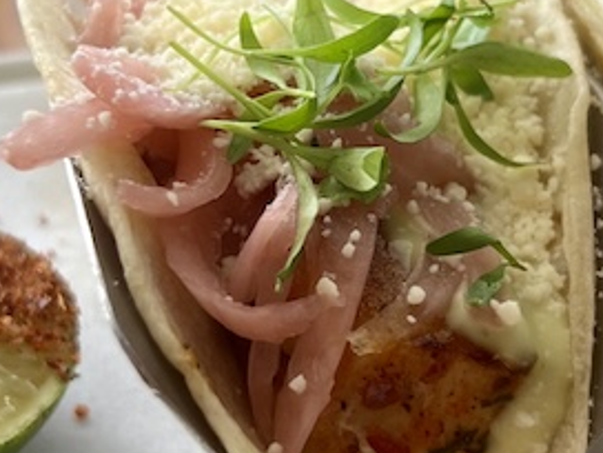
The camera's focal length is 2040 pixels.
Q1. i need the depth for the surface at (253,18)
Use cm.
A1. 33

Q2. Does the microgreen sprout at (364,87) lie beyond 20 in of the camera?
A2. no

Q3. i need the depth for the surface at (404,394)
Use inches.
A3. 13

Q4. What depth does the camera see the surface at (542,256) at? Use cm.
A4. 33

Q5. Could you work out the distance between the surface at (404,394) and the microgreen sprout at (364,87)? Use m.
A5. 0.05

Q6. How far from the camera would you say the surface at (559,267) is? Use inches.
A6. 13

